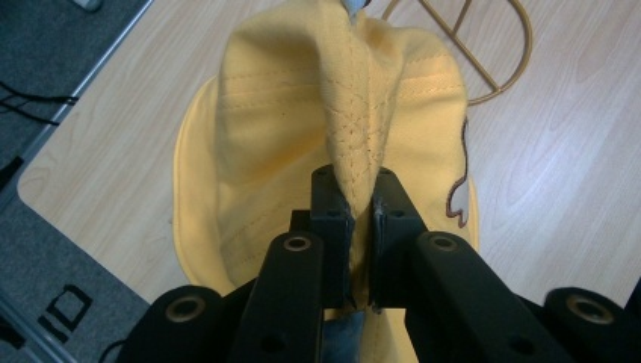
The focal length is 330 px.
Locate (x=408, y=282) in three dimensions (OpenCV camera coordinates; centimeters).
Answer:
(2.1, 2.4, 7.8)

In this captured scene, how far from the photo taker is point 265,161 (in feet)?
0.527

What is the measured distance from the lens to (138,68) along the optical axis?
39.5cm

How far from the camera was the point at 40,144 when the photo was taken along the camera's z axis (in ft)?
3.620

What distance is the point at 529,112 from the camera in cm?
32.9

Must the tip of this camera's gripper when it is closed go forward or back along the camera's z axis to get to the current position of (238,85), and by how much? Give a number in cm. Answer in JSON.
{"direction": "forward", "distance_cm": 3.5}

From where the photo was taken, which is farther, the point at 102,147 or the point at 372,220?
the point at 102,147

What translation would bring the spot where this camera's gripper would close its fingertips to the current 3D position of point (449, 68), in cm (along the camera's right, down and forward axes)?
(4.7, -5.7, 3.1)

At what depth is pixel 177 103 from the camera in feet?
1.247

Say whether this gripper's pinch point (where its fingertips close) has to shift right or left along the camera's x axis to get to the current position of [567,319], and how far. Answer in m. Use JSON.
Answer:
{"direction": "right", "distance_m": 0.032}

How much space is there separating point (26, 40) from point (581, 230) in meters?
1.687

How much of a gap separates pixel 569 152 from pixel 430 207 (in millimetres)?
262

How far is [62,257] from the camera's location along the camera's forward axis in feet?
3.368

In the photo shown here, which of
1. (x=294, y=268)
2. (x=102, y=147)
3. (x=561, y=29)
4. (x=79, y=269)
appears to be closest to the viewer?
(x=294, y=268)

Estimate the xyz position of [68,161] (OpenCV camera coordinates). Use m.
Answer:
(-0.296, -0.024, 0.383)

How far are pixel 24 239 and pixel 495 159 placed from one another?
1.358 metres

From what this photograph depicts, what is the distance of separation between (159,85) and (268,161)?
0.984 feet

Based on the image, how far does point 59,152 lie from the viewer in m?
0.387

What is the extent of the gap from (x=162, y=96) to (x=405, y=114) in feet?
1.099

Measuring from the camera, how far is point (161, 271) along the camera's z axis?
1.135 feet

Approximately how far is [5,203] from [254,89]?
4.549ft

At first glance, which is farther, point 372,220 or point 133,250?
point 133,250

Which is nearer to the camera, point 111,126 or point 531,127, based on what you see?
point 531,127

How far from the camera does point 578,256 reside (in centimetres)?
30.0

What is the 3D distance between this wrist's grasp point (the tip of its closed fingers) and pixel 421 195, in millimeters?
48

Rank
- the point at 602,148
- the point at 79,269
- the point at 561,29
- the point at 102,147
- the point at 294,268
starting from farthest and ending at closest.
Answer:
the point at 79,269 > the point at 102,147 > the point at 561,29 > the point at 602,148 > the point at 294,268

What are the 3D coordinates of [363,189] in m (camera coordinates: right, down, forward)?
(0.012, 0.002, 0.090)
